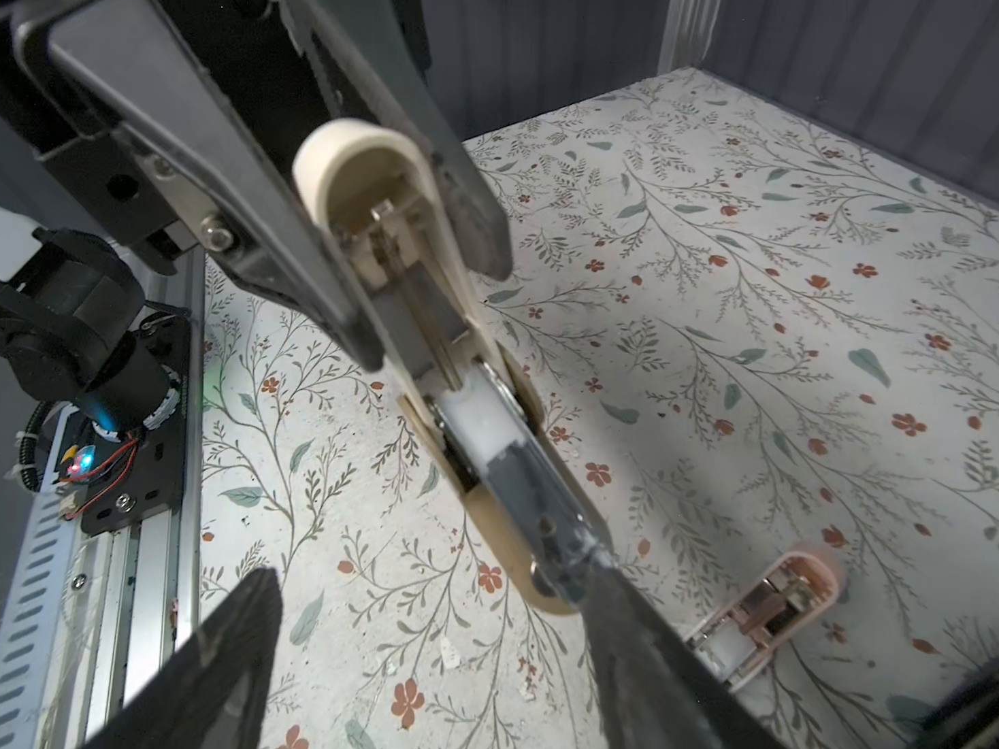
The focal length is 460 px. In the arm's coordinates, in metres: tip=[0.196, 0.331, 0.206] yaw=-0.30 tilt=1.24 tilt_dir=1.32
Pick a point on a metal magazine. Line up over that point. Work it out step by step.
Metal magazine: pixel (535, 494)
Where the gripper would land: (477, 720)
Gap right in the image ≈ 0.024 m
Gap up in the image ≈ 0.016 m
Image right, in the arm's axes = (cos(yaw), sin(yaw)) = (cos(-0.30), sin(-0.30)) = (0.955, -0.296)
Image up, in the arm's axes = (-sin(yaw), cos(yaw)) = (0.296, 0.955)
Move = gap right * image right + gap up * image up = 0.024 * (0.955, -0.296) + 0.016 * (0.296, 0.955) = (0.028, 0.008) m
Target = tip + move = (0.196, 0.331) + (0.028, 0.008) = (0.224, 0.339) m
Distance to move = sqrt(0.028^2 + 0.008^2) = 0.029 m
Already lined up (within 0.02 m)? 0.029 >= 0.02, so no
